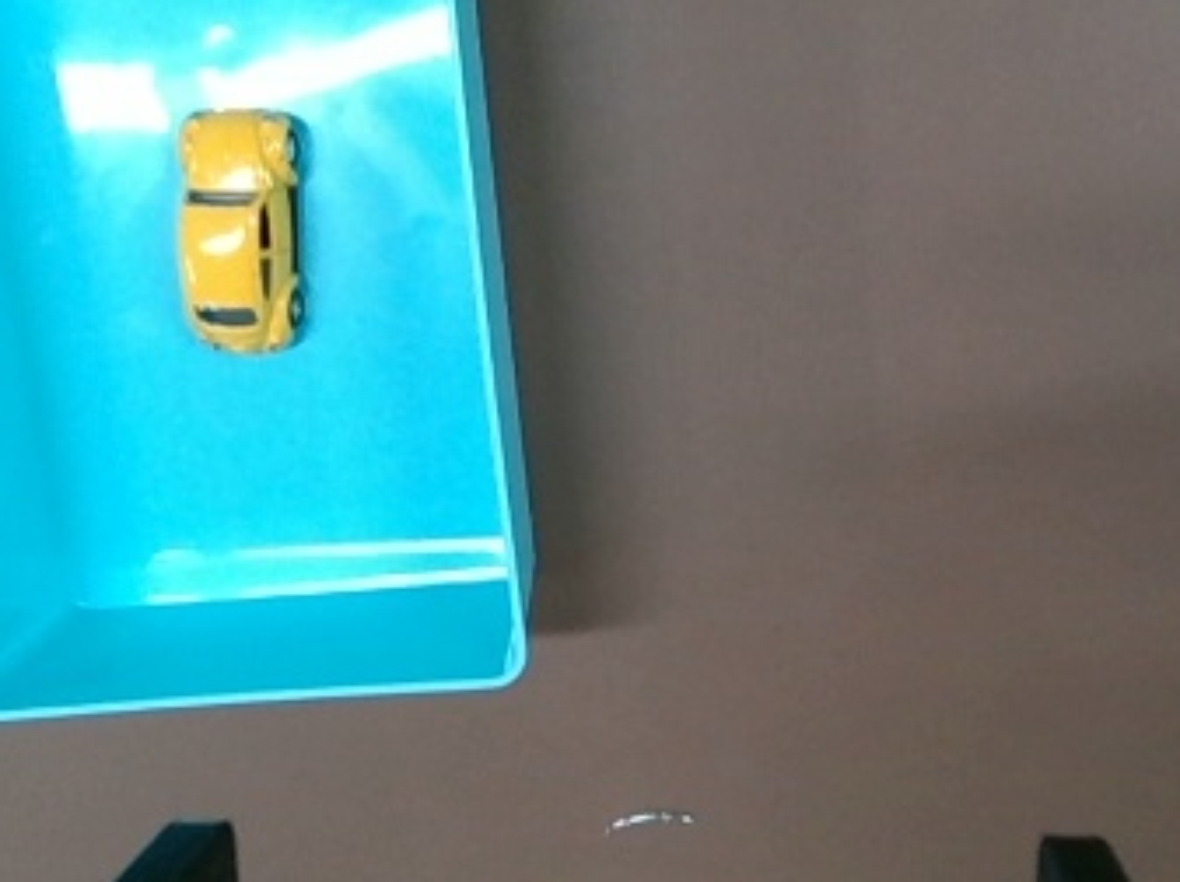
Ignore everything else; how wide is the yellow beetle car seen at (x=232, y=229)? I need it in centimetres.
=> 4.7
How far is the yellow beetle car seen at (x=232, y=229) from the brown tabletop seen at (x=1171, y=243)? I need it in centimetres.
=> 40.8
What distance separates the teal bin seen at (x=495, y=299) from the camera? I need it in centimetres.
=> 54.9
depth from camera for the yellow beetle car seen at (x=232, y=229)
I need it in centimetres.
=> 56.7
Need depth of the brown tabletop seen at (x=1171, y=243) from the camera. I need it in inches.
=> 23.9
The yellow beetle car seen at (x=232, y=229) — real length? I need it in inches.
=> 4.0
